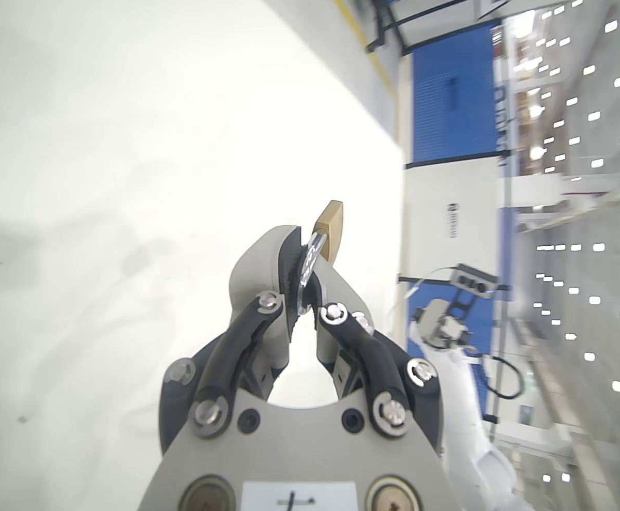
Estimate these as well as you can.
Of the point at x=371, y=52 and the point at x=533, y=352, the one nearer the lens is the point at x=371, y=52.
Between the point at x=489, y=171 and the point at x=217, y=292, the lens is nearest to the point at x=217, y=292.
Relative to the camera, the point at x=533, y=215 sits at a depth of 2.56 m.
